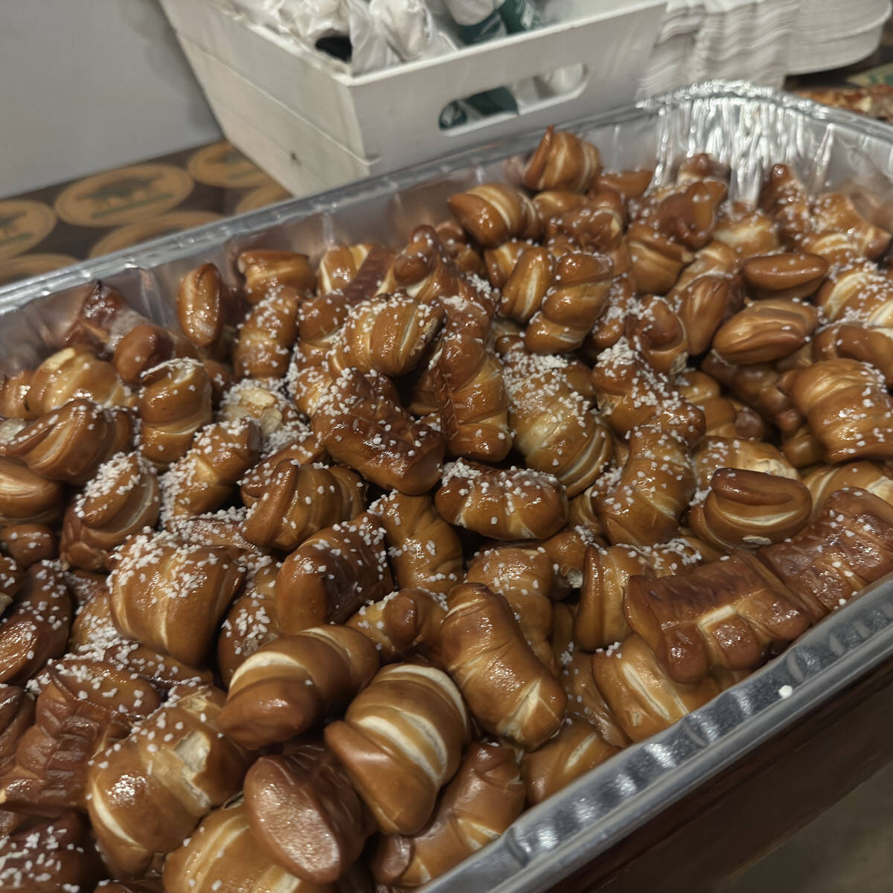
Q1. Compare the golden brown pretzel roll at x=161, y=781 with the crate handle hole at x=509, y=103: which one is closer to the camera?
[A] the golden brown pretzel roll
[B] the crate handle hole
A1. A

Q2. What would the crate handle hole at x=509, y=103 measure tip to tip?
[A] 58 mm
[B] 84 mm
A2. B

